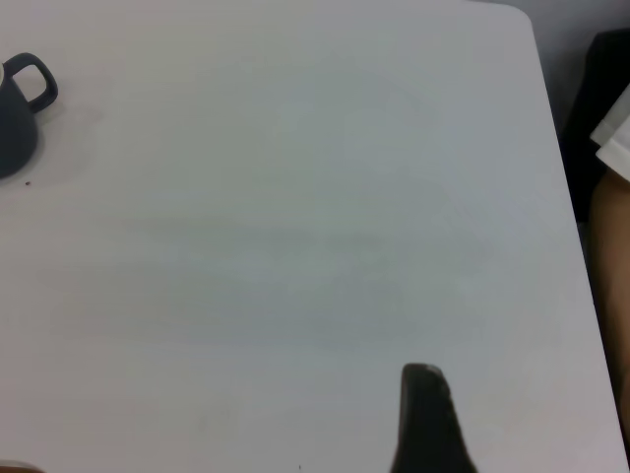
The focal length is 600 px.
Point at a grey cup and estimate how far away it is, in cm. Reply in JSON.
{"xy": [16, 124], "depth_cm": 52.2}
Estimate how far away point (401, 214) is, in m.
0.559
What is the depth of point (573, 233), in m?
0.560
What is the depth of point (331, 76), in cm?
64.4
